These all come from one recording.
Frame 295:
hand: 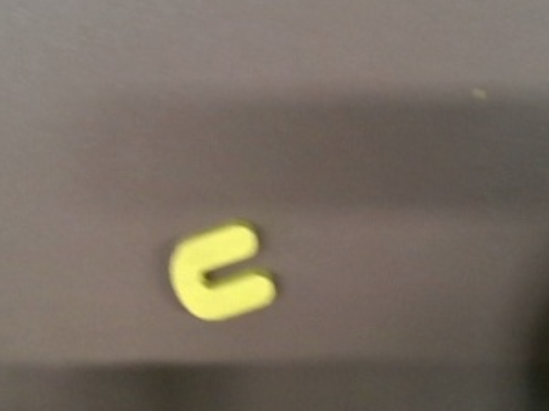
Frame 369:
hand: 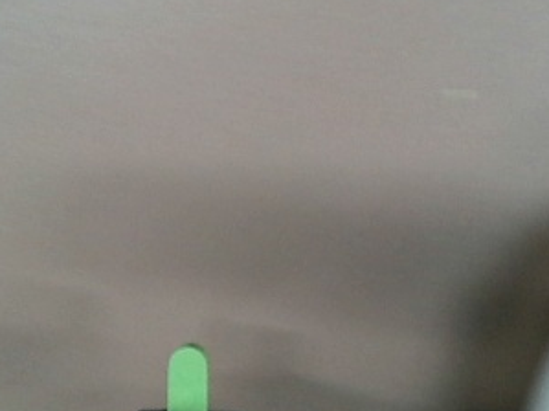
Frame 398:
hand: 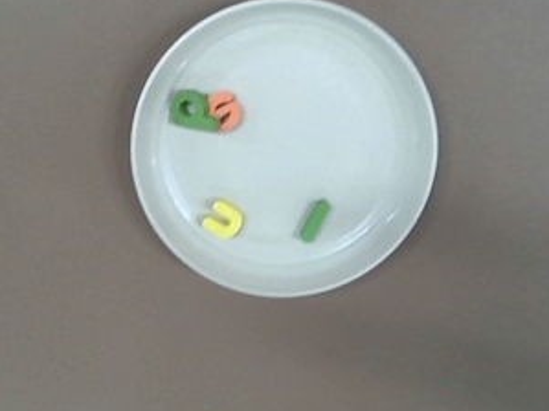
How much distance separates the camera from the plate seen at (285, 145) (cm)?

Roughly 47.8 cm.

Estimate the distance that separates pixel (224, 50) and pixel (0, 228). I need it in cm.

Roughly 20.2 cm.

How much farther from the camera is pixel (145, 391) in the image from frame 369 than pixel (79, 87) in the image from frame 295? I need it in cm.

3.1 cm.

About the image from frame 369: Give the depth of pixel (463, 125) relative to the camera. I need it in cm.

Roughly 20.0 cm.

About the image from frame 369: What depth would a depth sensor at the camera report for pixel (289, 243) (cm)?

Roughly 20.3 cm.

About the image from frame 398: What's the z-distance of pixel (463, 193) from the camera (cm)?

Roughly 49.4 cm.

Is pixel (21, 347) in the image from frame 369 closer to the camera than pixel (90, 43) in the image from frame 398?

Yes.

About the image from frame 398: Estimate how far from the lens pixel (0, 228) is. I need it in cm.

Roughly 49.2 cm.

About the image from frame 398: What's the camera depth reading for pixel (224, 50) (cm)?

Roughly 45.9 cm.

